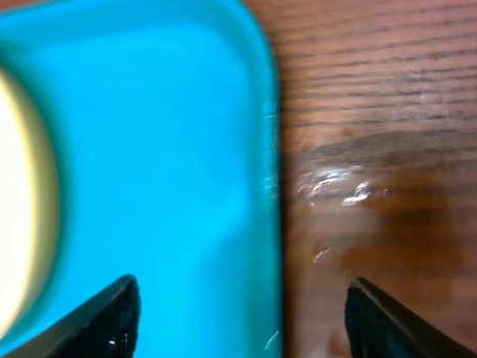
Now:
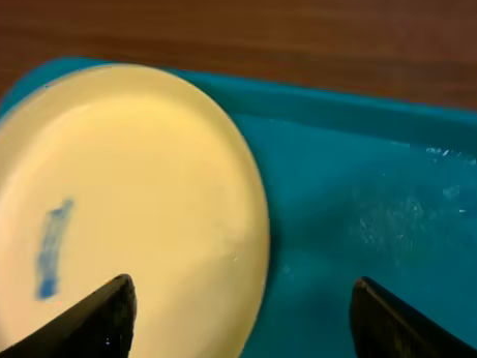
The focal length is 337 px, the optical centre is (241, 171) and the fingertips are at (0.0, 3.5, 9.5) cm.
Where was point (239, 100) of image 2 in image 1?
[8, 39]
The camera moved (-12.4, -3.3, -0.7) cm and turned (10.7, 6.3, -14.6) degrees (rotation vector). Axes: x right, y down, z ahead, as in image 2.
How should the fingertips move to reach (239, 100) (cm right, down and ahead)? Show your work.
Match in image 1: (8, 39)
Lens distortion: small
Without the rotation = (8, 39) rotated by (-10.7, -6.3, 14.6) degrees = (3, 41)
Disparity in x = 3 - 239 = -236 px
Pixels from centre = 3 - 241 = -238 px
Depth = (focal length × move right - pixels from centre × move ahead) / disparity = (337 × (-12.4) - (-238) × (-0.7)) / (-236) = (-4178.8 - 166.6) / (-236) = -4345.4 / (-236) = 18.4 cm
Right of the camera = (x - centre x) × depth / focal length = (239 - 241) × 18.4 / 337 = -0.1 cm
Down from the camera = (y - centre y) × depth / focal length = (100 - 171) × 18.4 / 337 = -3.9 cm
Offset = (right, down, depth) - fingertips = (-0.1, -3.9, 18.4) - (0.0, 3.5, 9.5) = (-0.1, -7.4, 8.9) cm
Between the fingers? no
